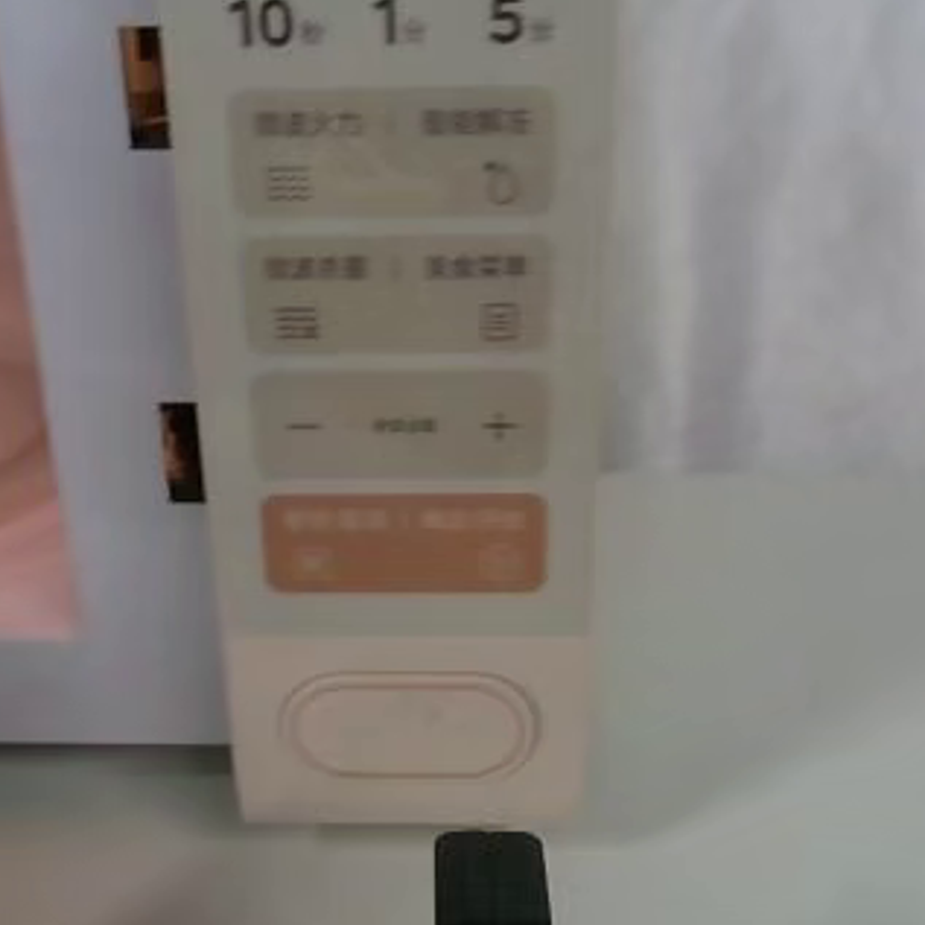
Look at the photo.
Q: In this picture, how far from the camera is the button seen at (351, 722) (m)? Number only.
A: 0.259
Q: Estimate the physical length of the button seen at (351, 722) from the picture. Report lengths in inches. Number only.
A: 2.2
